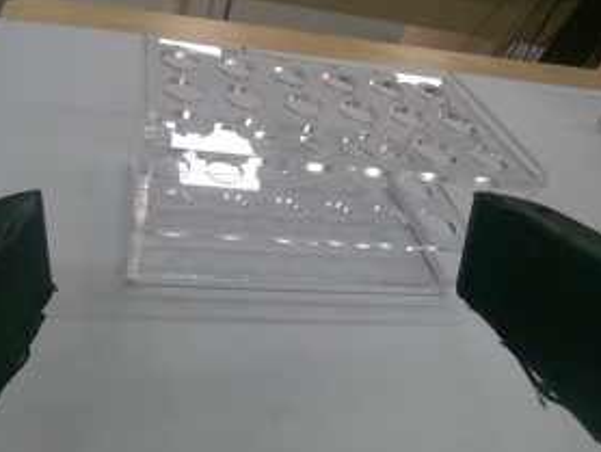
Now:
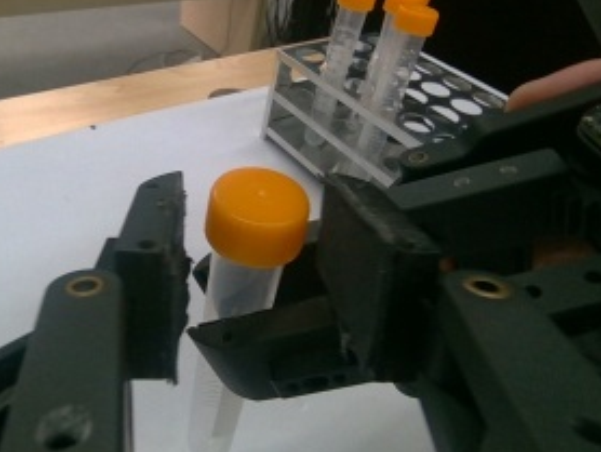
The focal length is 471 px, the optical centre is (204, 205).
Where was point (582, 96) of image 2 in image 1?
out of view
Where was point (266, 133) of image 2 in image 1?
out of view
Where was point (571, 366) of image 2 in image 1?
on the gripper
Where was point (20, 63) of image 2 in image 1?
hidden
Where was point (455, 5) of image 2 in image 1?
out of view
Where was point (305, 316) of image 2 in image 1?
on the gripper
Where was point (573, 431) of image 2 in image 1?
on the gripper
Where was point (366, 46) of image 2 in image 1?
out of view
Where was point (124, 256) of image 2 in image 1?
on the gripper
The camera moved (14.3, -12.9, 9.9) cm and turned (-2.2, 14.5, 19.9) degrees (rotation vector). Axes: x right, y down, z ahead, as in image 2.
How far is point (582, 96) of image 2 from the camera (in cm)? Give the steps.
Same point in image 1: out of view, so can't triangulate
Depth ≈ 11.9 cm
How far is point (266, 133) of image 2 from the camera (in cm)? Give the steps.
Same point in image 1: out of view, so can't triangulate
Depth ≈ 36.4 cm
